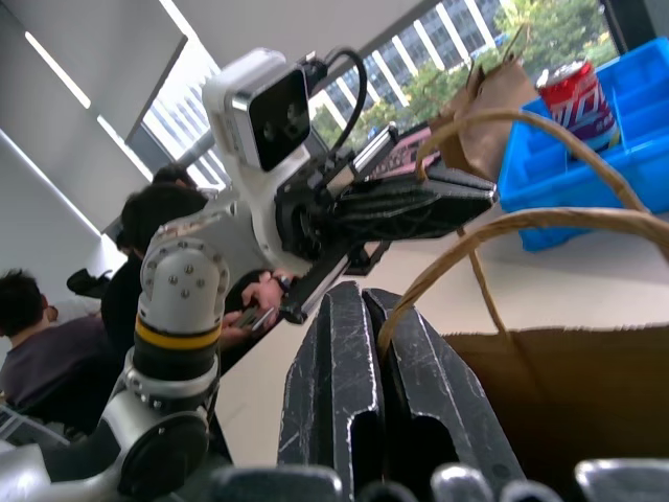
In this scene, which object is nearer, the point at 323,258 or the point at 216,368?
the point at 323,258

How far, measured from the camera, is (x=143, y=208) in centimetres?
91.5

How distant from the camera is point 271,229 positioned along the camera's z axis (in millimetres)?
241

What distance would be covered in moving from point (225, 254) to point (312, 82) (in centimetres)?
12.0

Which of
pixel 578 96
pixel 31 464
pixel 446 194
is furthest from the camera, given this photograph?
pixel 578 96

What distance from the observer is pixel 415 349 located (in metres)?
0.070

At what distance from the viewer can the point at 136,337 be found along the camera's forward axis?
0.283m

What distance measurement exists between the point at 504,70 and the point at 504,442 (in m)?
0.720

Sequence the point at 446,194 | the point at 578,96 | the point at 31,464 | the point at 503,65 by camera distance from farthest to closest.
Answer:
the point at 503,65, the point at 578,96, the point at 31,464, the point at 446,194

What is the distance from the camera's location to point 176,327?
27.2cm

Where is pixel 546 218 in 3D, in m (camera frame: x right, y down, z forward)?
(0.038, -0.006, 0.072)

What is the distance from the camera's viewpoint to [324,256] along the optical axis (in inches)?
8.49

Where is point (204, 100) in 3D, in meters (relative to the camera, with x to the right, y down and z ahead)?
(-0.063, -0.076, 0.209)

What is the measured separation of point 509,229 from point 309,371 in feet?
0.143

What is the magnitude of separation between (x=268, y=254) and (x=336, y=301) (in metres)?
0.175

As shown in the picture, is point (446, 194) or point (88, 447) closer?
point (446, 194)

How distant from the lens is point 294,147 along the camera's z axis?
216 mm

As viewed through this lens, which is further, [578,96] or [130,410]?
[578,96]

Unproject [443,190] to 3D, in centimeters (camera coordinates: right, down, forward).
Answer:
(4.9, -2.5, 17.5)

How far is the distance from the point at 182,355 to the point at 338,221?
15.1 cm

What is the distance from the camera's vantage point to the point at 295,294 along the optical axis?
7.96 inches

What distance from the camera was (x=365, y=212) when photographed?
202mm

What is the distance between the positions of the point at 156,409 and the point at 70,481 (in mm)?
65
